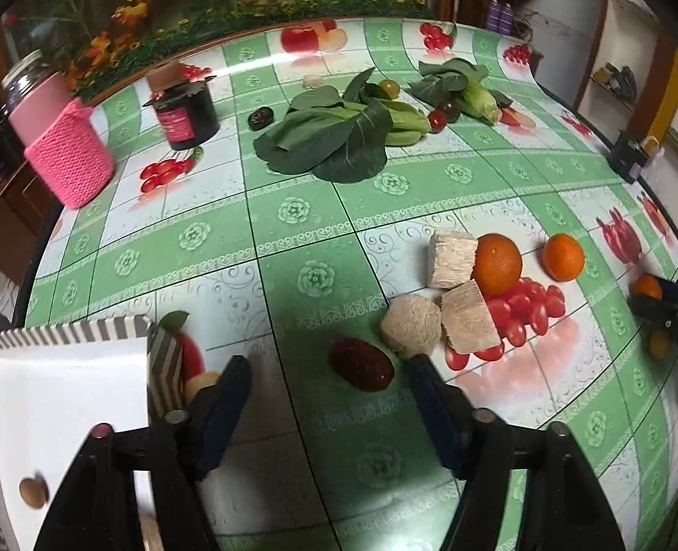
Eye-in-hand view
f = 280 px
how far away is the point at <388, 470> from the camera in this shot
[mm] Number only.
100
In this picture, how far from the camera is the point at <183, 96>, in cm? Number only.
18.6
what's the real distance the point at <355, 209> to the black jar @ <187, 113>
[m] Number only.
0.182
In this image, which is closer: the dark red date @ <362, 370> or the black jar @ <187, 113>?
dark red date
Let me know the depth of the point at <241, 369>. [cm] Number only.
10.4
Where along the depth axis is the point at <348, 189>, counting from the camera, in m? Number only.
0.183
